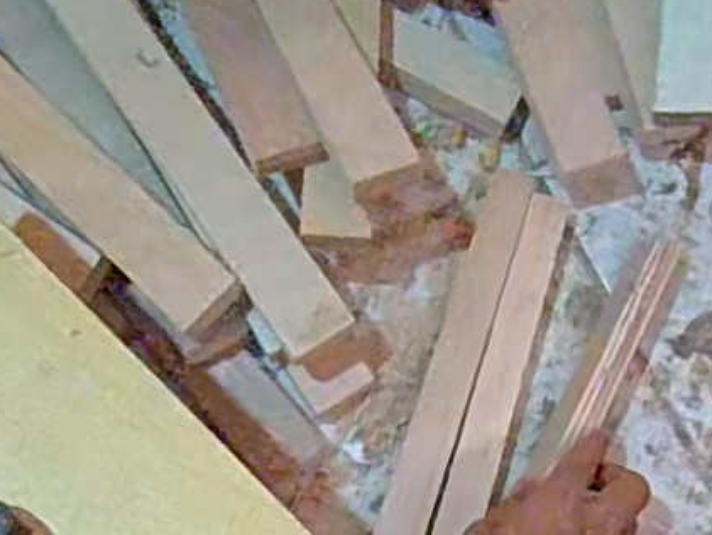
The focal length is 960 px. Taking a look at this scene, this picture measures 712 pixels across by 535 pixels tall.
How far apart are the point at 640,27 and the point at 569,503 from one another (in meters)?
0.30

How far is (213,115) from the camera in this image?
0.56m

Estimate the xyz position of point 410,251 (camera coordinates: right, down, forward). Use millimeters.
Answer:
(34, -9, 601)

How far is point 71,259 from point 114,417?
0.496 feet

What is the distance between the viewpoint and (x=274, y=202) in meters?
0.54

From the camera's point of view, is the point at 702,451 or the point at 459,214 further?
the point at 459,214

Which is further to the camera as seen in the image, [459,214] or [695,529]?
[459,214]

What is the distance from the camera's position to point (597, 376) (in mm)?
531

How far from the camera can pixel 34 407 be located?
41.8 cm

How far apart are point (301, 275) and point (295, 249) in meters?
0.01

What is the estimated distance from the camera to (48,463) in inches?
16.06

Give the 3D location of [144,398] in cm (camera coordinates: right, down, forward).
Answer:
(-9.2, 5.7, 41.7)

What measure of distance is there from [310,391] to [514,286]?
0.14 meters

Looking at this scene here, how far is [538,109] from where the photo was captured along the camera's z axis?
0.60m

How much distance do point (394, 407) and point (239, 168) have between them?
162 millimetres

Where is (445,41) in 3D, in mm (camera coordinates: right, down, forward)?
(58, -144, 629)

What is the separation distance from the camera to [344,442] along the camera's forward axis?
0.55 meters

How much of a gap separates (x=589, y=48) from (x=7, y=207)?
358 mm

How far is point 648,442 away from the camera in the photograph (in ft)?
1.79

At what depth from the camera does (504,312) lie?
1.844 ft
